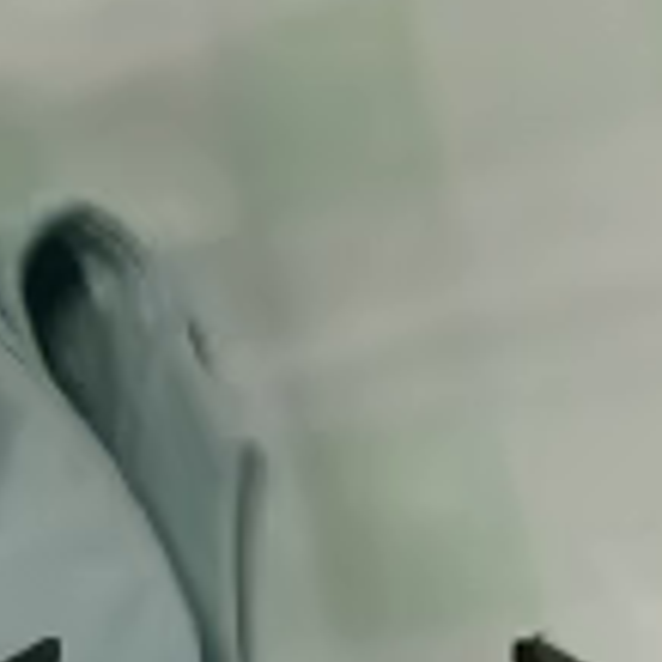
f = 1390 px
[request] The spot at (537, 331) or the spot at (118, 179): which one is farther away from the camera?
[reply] The spot at (118, 179).
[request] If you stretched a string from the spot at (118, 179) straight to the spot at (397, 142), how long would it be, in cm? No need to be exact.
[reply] 6 cm.
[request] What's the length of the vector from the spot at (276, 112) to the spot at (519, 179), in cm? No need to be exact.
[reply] 5 cm.
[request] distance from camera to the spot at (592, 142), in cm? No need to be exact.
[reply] 23 cm.
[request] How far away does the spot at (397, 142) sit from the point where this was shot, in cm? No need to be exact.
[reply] 24 cm.
